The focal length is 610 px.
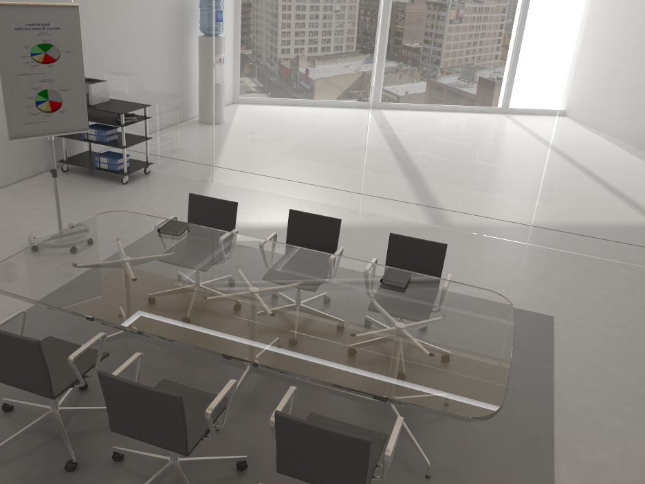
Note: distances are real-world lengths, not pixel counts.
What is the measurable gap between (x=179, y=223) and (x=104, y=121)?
10.7ft

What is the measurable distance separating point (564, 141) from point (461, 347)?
3.55 m

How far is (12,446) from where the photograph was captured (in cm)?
335

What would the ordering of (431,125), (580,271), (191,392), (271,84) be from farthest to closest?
1. (271,84)
2. (431,125)
3. (580,271)
4. (191,392)

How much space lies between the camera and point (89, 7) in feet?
23.6

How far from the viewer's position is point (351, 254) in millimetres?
5918

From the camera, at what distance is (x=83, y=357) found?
342cm

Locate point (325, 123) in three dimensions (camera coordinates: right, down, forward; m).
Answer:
(0.03, -1.31, 6.74)

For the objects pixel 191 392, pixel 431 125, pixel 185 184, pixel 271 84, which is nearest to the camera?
pixel 191 392

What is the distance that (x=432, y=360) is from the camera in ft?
10.3

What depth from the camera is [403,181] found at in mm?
6693

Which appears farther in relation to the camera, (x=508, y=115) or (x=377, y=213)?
(x=377, y=213)

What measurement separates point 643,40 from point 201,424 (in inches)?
199

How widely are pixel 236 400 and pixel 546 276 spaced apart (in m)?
3.39

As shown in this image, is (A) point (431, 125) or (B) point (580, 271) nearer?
(B) point (580, 271)

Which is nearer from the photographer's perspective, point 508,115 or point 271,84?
point 508,115

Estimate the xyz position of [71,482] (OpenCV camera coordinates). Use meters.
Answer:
(-1.29, 1.24, 3.16)

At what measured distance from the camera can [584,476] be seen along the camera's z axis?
11.3 feet

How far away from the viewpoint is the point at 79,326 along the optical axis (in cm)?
444

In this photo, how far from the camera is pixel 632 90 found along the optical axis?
563 centimetres

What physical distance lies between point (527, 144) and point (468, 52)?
3.58ft

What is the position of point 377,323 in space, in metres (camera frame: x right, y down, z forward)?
(0.31, 0.46, 3.42)

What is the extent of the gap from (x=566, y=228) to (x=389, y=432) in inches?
142
